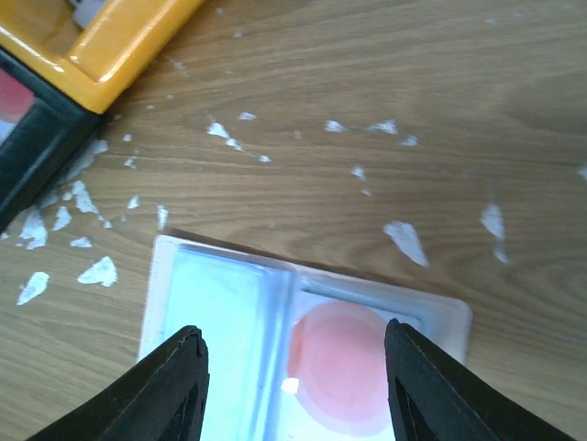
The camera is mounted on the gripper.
As the crow flies, the orange bin at (41, 152) to point (466, 237) is 22.4cm.
From where the picture was taken, the orange bin at (41, 152) is about 20.1cm away.
When point (466, 237) and point (105, 280) are compared by distance to the camera, the closer is point (466, 237).
Seen from the camera, point (247, 118) lies at a depth of 19.0cm.
In this photo, of point (490, 264) and point (246, 382), the more distant one is point (246, 382).
A string stretched from point (261, 390) to point (247, 118) would measure 13.6cm.
Point (301, 212) has a depth from the camera of 17.4cm.
Going straight from point (246, 382) to point (105, 280) covers 11.5cm.
